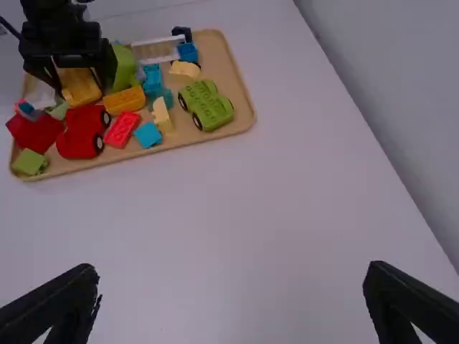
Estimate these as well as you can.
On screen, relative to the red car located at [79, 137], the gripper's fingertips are lower.
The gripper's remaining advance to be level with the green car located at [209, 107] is 0.366 meters.
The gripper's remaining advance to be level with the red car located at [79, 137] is 0.325 meters.
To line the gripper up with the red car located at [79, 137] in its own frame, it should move 0.225 meters left and 0.057 meters down.
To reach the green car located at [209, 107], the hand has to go left.
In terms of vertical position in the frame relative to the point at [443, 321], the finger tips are further up.
